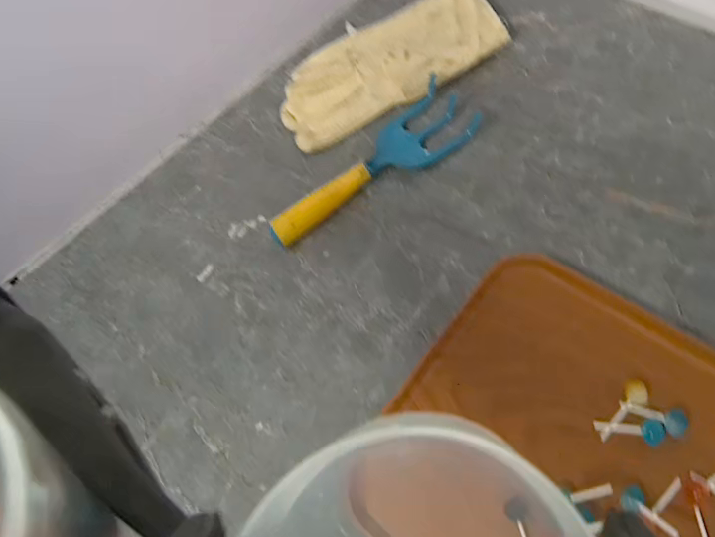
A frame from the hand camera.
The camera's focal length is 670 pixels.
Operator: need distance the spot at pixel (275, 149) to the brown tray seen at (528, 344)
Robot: 334 mm
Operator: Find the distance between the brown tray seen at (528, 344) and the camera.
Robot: 486 mm
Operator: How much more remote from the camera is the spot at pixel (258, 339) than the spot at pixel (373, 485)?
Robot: 475 mm
